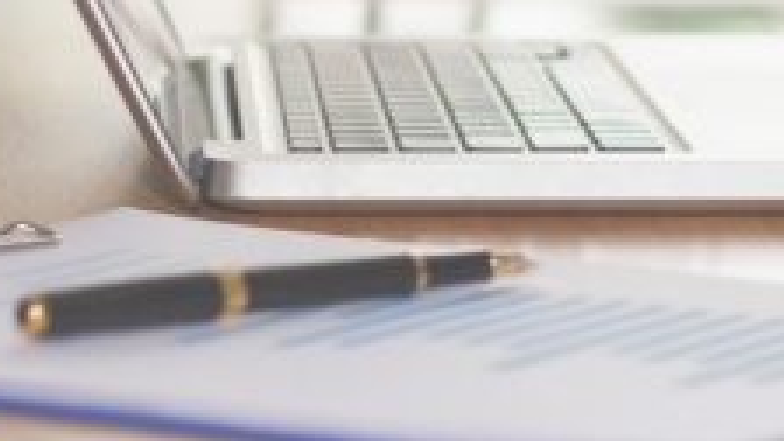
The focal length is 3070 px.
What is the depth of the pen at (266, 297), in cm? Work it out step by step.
Edge pixels: (13, 319), (524, 258)
True span across the view ≈ 12.5 cm
Span in the image = sqrt((524 - 13)^2 + (319 - 258)^2) = 515 px
Depth = focal length * true span / span in the image = 3070 * 12.5 / 515 = 74.5 cm
